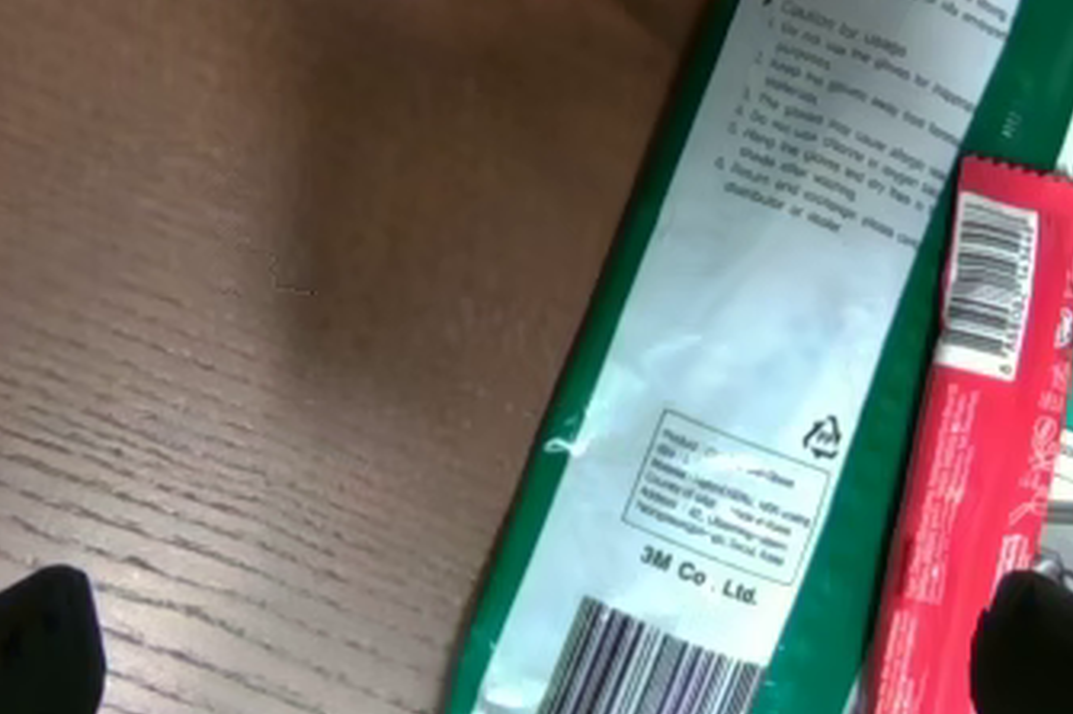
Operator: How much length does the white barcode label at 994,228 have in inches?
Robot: 1.3
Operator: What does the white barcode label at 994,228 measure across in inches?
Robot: 0.6
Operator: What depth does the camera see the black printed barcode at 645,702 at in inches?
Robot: 7.5
